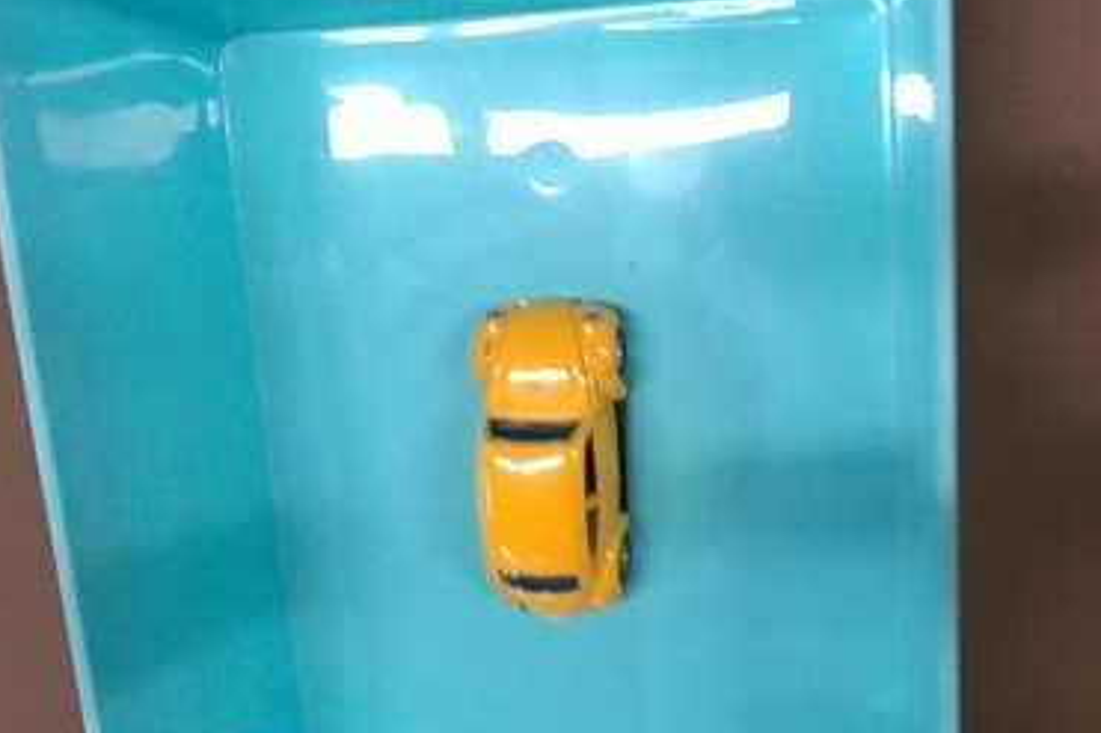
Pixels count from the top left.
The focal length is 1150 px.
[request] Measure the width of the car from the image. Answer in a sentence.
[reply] The car is approximately 47 millimetres in width.
